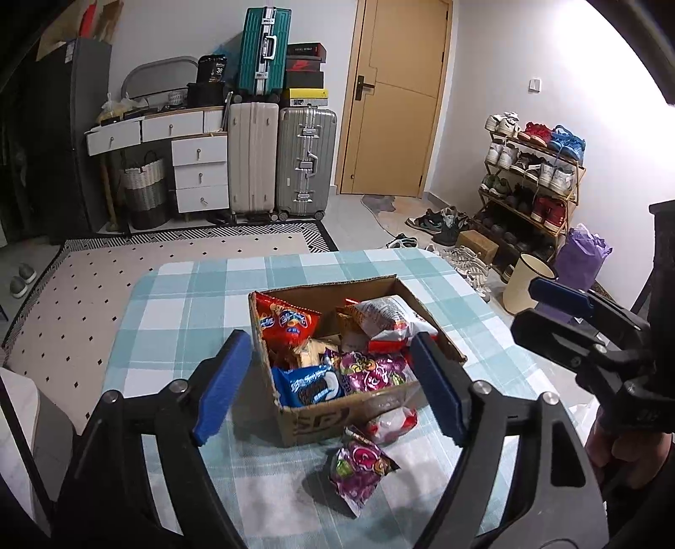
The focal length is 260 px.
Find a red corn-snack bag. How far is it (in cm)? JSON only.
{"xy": [287, 327], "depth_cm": 32.0}
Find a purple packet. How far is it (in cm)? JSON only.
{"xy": [359, 464], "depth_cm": 22.8}
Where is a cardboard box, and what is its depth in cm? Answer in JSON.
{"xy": [474, 241], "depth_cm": 173.7}
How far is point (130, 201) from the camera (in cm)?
146.3
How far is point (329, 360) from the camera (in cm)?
33.4
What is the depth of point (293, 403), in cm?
26.5
